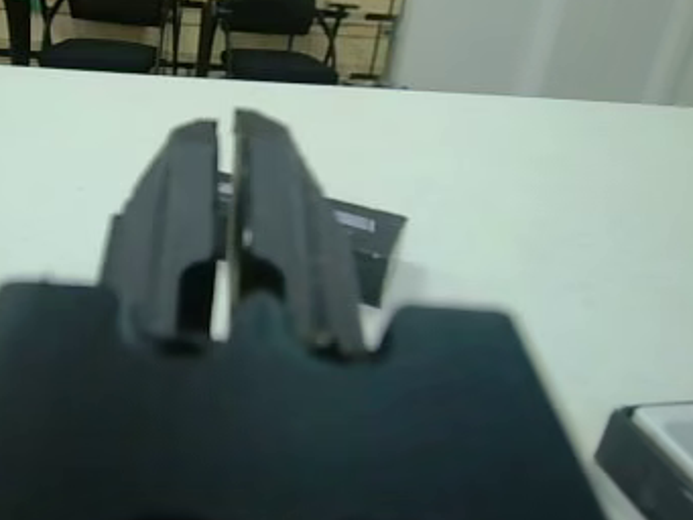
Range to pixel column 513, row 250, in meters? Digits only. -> 0.339
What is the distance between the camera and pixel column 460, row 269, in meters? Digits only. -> 0.312
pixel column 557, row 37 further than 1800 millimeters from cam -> yep
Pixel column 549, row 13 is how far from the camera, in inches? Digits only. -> 108.5
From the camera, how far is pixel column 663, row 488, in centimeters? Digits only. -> 19.4
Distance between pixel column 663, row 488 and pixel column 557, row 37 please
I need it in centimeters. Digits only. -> 291.5
